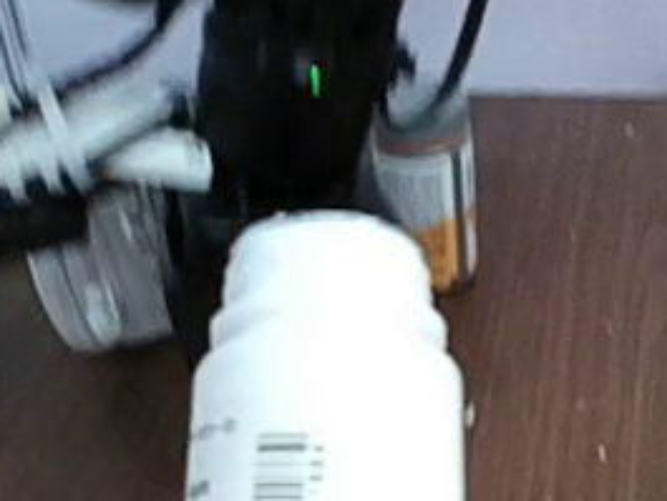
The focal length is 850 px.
| the surface at (575, 127) rearward offset from the surface at (381, 18) (millimetres) | 384 |
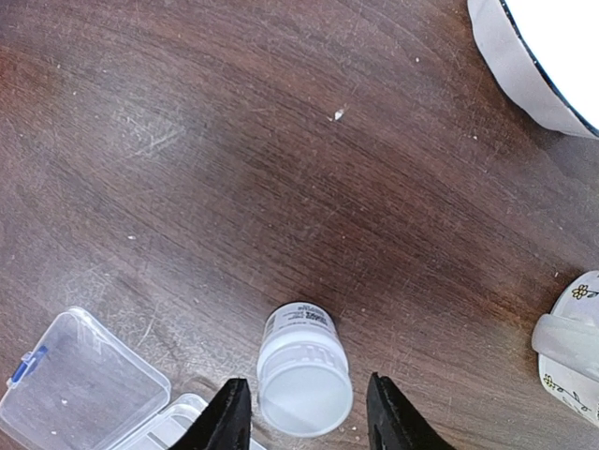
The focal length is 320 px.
| the surface at (454, 178) rearward offset from the surface at (200, 423) (millimetres) | 79 |
